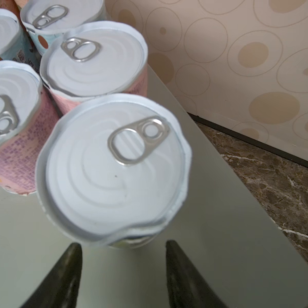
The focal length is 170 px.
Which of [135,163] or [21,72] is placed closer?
[135,163]

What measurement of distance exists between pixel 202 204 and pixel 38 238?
12.5cm

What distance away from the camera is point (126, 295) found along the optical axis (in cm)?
10.9

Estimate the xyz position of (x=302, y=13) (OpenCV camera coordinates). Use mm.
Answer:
(259, -236, 360)

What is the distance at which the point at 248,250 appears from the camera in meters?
0.13

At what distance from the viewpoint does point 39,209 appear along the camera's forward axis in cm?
12.3

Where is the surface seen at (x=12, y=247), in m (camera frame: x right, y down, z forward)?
(-0.104, 0.064, 0.110)

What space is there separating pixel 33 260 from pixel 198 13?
1.676ft

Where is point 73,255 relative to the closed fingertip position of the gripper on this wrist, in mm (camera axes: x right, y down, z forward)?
(-21, -3, -15)

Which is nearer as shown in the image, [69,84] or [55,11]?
[69,84]

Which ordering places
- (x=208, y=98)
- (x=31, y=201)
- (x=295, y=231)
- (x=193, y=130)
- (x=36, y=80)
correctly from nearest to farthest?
1. (x=36, y=80)
2. (x=31, y=201)
3. (x=193, y=130)
4. (x=295, y=231)
5. (x=208, y=98)

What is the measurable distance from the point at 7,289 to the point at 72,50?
16.1 cm

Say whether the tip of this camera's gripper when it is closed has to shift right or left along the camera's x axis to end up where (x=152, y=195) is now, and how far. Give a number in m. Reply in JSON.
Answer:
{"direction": "right", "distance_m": 0.017}

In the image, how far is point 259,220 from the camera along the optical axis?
0.14 m

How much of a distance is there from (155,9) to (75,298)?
0.54 m

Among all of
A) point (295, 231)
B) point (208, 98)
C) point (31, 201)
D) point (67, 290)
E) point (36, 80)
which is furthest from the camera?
point (208, 98)

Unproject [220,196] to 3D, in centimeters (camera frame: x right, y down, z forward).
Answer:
(4.8, 3.0, 14.2)

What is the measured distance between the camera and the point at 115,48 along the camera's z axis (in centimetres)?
11.9

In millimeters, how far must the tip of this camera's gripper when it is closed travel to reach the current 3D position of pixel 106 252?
32

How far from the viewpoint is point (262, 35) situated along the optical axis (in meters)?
0.40

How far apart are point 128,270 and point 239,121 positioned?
587mm

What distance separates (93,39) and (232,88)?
0.49m

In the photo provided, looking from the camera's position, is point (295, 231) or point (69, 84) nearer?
point (69, 84)

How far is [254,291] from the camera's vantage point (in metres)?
0.12

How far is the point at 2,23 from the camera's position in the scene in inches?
5.01

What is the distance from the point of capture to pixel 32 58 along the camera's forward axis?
0.477ft

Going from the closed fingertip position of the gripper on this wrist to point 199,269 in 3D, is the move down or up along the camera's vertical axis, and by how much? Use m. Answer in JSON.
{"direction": "down", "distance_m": 0.021}
